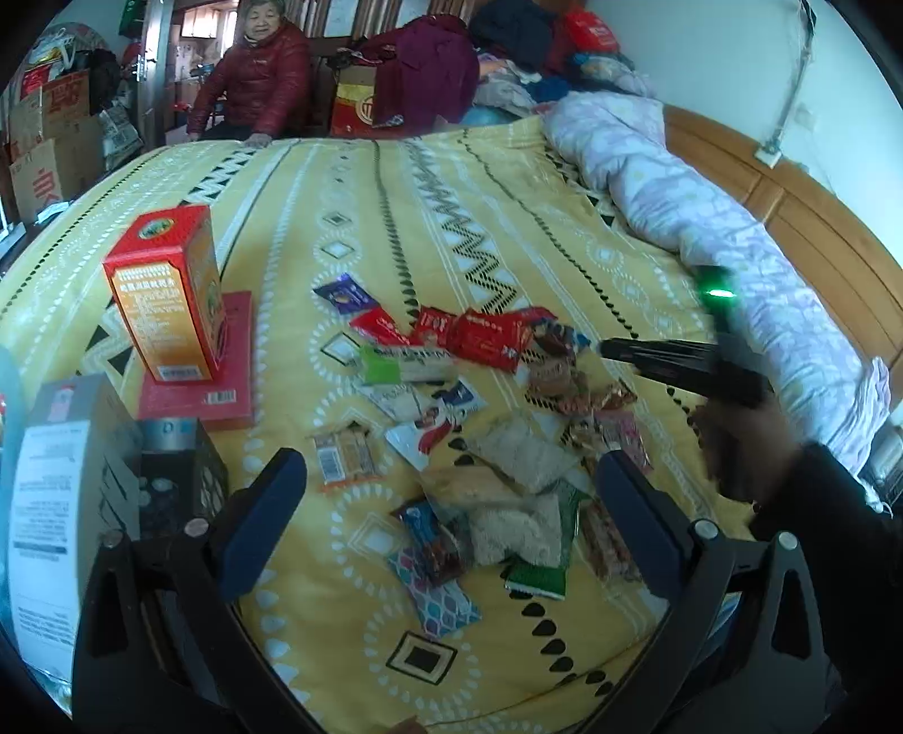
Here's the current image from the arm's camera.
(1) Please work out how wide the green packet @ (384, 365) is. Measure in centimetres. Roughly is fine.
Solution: 4 centimetres
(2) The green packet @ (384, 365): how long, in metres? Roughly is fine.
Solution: 0.10 metres
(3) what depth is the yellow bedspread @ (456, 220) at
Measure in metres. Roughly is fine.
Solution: 0.62 metres
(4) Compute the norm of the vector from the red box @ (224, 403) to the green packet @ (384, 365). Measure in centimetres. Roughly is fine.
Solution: 15 centimetres
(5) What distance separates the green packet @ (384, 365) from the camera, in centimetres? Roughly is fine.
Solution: 32 centimetres
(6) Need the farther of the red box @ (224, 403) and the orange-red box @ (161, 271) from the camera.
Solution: The red box
